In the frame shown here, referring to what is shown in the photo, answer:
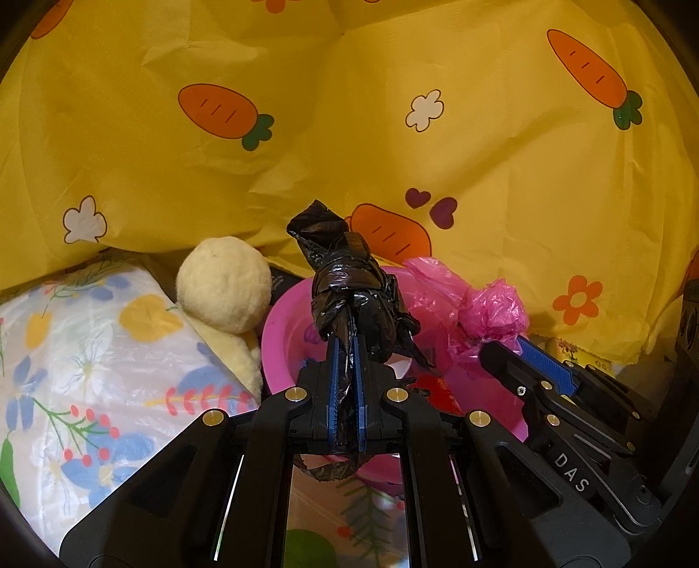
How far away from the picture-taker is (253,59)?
0.909 ft

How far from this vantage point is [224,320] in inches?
12.45

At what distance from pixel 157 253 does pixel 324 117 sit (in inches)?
13.69

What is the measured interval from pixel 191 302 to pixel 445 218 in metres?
0.376

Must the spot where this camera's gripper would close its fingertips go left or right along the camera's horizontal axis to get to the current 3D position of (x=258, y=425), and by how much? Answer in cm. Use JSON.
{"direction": "left", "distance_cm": 2.4}

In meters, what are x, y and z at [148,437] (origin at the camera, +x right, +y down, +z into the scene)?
(-0.159, 0.128, 0.140)

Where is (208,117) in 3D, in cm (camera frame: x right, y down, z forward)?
(-20.5, -24.0, 30.4)

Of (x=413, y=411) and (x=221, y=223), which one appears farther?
(x=221, y=223)

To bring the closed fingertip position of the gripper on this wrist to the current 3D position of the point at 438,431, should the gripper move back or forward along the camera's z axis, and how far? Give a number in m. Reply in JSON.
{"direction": "back", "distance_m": 0.070}

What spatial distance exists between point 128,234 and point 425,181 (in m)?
0.407

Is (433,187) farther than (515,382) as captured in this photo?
Yes

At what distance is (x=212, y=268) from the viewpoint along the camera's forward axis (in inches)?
12.12

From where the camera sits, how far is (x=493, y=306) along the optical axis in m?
0.140

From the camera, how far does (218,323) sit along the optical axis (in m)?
0.317

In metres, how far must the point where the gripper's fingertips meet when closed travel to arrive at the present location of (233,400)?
0.136

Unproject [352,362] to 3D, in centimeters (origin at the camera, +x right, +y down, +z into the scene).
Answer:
(0.3, 3.4, 10.4)

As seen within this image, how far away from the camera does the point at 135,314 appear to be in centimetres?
22.7

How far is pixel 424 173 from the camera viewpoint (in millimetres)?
337

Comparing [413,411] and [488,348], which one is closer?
[413,411]

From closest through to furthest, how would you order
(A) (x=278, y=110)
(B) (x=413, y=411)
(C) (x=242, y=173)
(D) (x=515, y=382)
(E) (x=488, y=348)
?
(B) (x=413, y=411) → (D) (x=515, y=382) → (E) (x=488, y=348) → (A) (x=278, y=110) → (C) (x=242, y=173)

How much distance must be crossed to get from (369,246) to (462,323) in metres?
0.307

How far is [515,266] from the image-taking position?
332 millimetres

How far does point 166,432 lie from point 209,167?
0.370m

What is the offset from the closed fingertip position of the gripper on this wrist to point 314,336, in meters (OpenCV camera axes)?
(-0.033, 0.025, 0.139)

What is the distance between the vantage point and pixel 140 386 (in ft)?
0.563

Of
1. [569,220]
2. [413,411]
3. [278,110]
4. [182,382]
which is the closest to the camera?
[413,411]

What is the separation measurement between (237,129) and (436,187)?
0.316m
